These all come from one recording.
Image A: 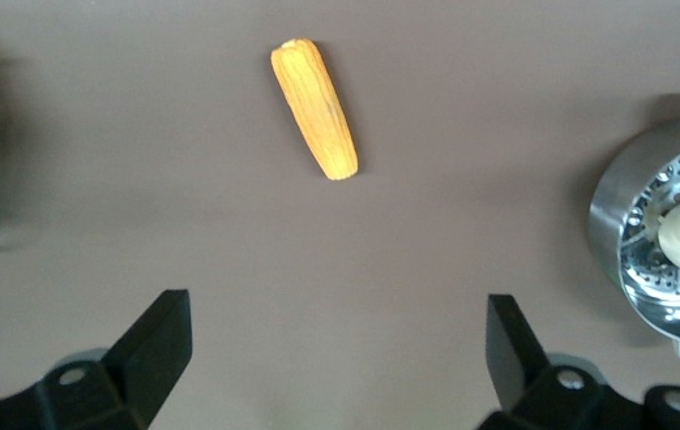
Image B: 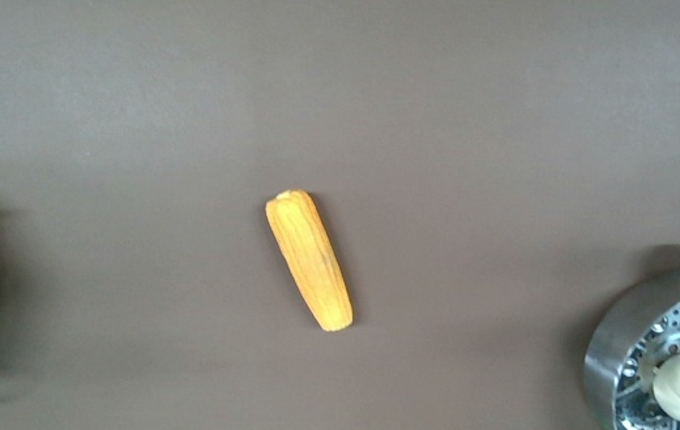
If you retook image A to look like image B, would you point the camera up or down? Up.
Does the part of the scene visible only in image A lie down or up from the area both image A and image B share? Down.
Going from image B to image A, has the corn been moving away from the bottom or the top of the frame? The bottom.
